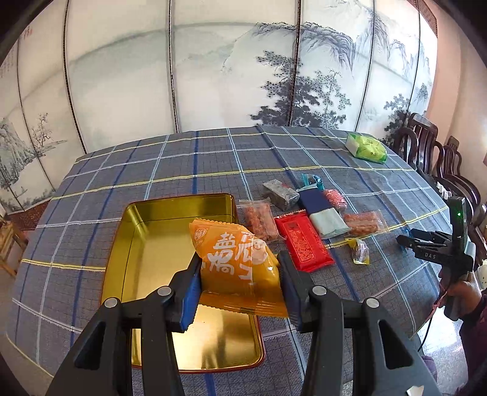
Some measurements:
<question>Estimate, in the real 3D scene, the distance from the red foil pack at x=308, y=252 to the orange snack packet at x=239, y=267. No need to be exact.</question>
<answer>192 millimetres</answer>
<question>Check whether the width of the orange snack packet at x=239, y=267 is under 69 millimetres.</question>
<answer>Yes</answer>
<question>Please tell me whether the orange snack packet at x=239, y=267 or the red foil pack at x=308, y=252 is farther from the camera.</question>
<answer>The red foil pack</answer>
